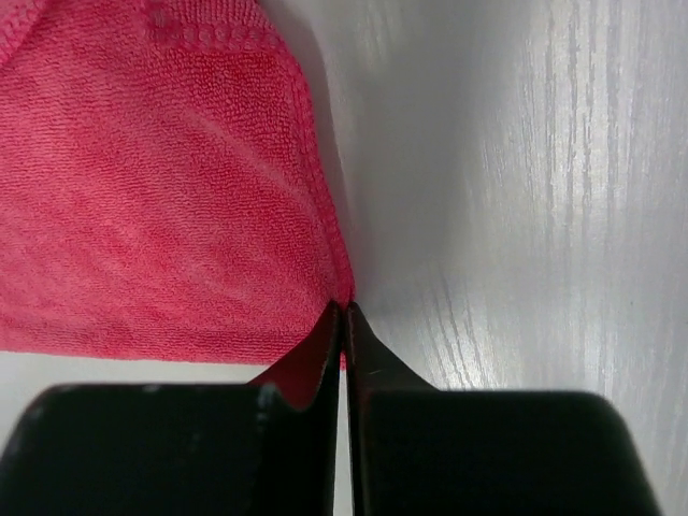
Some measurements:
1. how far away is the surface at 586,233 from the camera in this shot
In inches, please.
4.6 in
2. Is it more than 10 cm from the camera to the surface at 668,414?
Yes
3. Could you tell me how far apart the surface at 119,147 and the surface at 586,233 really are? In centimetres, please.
14.3 cm
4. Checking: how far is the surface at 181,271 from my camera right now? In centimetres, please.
15.5 cm
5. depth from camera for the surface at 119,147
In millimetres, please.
133 mm
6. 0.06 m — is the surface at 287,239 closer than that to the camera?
No
